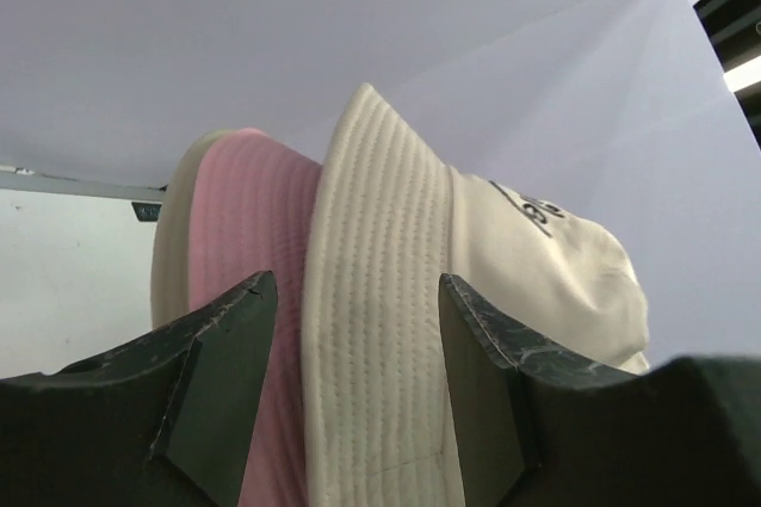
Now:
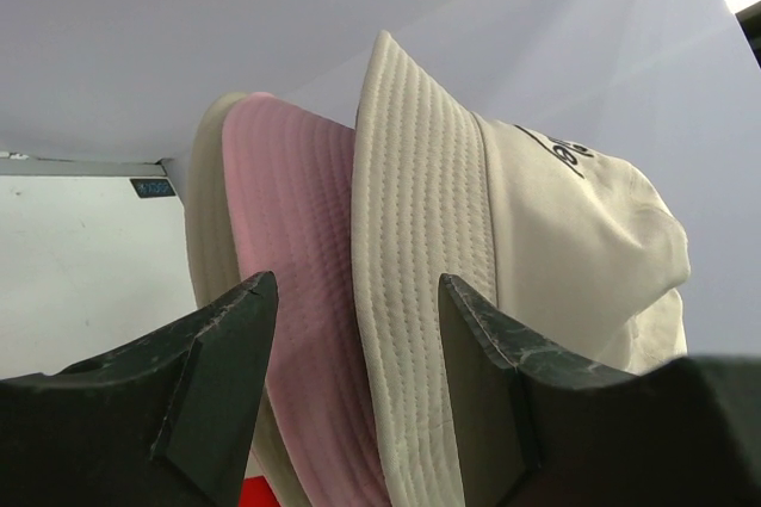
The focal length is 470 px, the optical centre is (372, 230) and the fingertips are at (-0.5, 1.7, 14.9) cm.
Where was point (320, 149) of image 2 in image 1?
[294, 188]
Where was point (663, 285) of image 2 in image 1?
[618, 350]
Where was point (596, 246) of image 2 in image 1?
[551, 305]
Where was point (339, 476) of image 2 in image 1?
out of view
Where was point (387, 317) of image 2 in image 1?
[331, 357]
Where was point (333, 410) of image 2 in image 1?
[272, 447]
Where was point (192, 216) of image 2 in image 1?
[160, 243]
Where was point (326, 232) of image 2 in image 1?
[283, 269]
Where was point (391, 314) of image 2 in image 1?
[336, 354]
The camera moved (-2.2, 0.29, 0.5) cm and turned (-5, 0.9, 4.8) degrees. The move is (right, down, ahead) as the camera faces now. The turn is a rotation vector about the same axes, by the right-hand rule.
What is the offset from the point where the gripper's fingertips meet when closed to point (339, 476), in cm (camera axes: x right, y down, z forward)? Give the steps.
Same point in image 1: out of view, so can't triangulate
Depth ~ 16.2 cm
Right of the camera = (x - centre x) * depth / focal length = (339 - 372) * 16.2 / 470 = -1.1 cm
Down from the camera = (y - centre y) * depth / focal length = (476 - 230) * 16.2 / 470 = 8.5 cm
Offset = (right, down, depth) - fingertips = (-1.1, 8.5, 16.2) - (-0.5, 1.7, 14.9) = (-0.6, 6.8, 1.3) cm
Between the fingers? no
